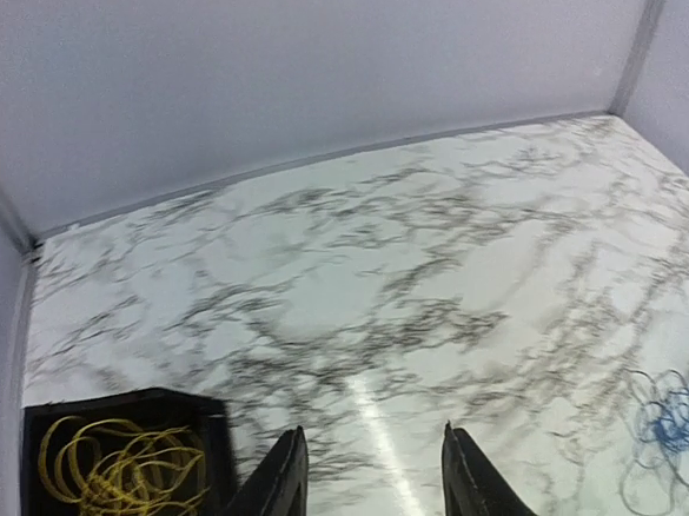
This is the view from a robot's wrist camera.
> For alignment with the black tray at (153, 409), what lateral step should the arm take?
[1] right by 173 mm
[2] left by 173 mm
2
> Give the along-axis distance from the fingertip plane to the black tray at (153, 409).
[1] 529 mm
[2] 1105 mm
[3] 253 mm
[4] 121 mm
4
